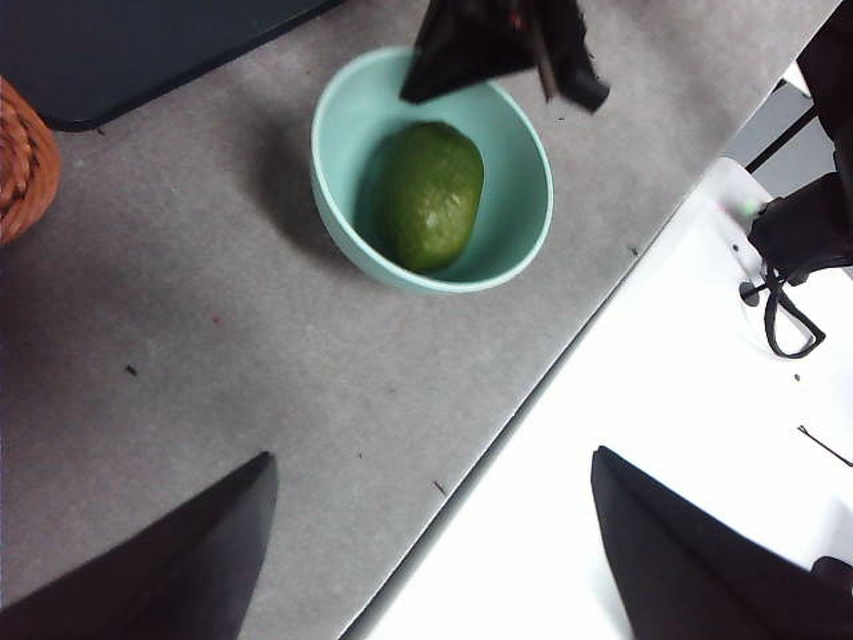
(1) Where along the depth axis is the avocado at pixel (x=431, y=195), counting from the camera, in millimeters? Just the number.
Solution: 307
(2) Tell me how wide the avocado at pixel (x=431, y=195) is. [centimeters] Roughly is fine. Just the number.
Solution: 5
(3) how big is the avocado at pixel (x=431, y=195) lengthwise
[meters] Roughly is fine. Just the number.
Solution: 0.08
